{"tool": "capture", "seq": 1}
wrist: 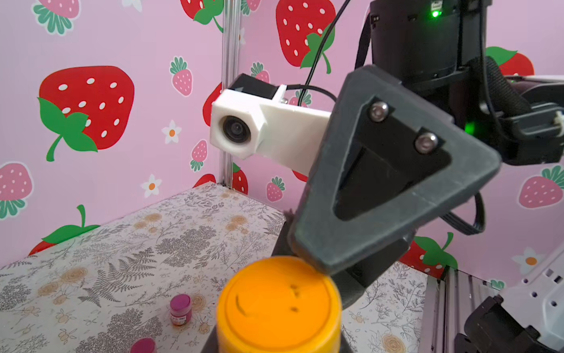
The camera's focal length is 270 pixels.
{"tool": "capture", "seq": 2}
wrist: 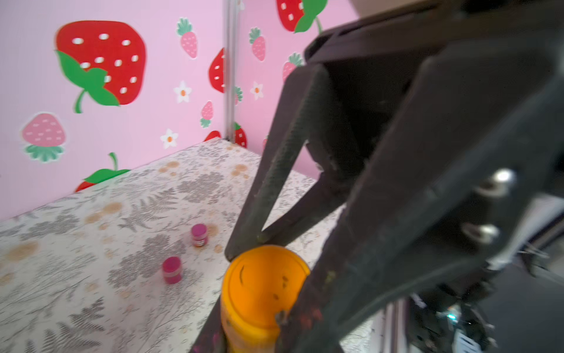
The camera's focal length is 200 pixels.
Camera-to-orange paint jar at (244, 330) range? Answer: 60 millimeters
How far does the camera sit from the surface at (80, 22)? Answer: 396 millimeters
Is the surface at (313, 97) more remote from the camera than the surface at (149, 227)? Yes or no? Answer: no
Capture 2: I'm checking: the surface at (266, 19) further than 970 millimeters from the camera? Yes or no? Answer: no
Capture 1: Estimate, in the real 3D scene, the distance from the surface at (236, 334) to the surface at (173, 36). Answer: 744 millimeters
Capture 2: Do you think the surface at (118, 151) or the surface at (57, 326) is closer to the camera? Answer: the surface at (57, 326)
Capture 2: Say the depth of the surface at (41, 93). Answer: 388 millimeters
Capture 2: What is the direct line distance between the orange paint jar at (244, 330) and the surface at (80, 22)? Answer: 613 millimeters
